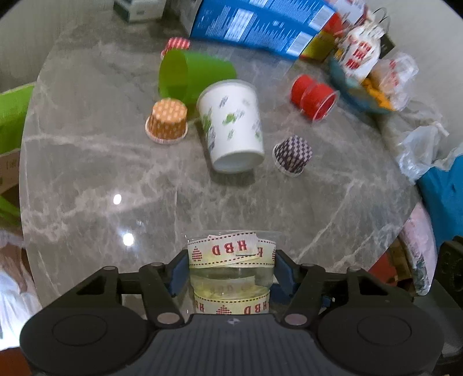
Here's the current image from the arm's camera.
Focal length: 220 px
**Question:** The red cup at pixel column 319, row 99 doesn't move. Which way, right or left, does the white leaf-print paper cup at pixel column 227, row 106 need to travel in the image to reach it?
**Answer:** right

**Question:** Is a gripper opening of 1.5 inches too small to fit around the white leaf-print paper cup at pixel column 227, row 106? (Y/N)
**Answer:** Y

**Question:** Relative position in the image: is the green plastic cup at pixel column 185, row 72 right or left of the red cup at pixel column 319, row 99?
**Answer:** left

